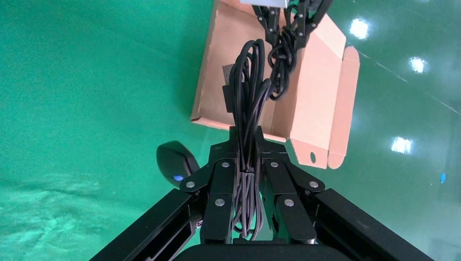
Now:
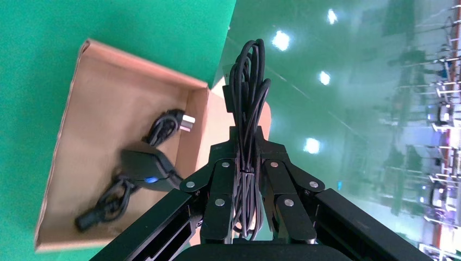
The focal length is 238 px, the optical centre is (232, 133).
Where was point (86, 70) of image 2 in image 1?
[219, 15]
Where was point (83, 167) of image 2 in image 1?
[217, 83]
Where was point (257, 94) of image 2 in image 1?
on the gripper
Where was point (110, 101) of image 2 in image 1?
[233, 38]
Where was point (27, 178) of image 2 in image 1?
[187, 85]
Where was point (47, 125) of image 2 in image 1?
[197, 51]
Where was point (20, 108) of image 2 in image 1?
[184, 39]
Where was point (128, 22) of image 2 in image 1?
out of view
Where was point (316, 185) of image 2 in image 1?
on the gripper
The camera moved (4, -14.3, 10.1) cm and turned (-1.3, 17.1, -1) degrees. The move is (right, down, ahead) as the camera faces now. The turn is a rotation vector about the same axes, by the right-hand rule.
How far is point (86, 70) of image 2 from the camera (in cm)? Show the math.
Match in image 1: (219, 15)
Lens distortion: small
With the camera's turn undone = (219, 15) rotated by (1.3, -17.1, 1) degrees = (146, 0)
Disparity in y = 0 - 70 = -70 px
Pixels from centre = 0 - 133 = -133 px
Depth = (focal length * move down - pixels from centre * move ahead) / disparity = (238 * (-14.3) - (-133) * 10.1) / (-70) = (-3403.4 - (-1343.3)) / (-70) = -2060.1 / (-70) = 29.4 cm
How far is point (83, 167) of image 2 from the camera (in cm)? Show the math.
Match in image 1: (217, 83)
Lens distortion: small
With the camera's turn undone = (217, 83) rotated by (1.3, -17.1, 1) degrees = (143, 73)
Disparity in y = 73 - 167 = -94 px
Pixels from centre = 73 - 133 = -60 px
Depth = (focal length * move down - pixels from centre * move ahead) / disparity = (238 * (-14.3) - (-60) * 10.1) / (-94) = (-3403.4 - (-606)) / (-94) = -2797.4 / (-94) = 29.8 cm
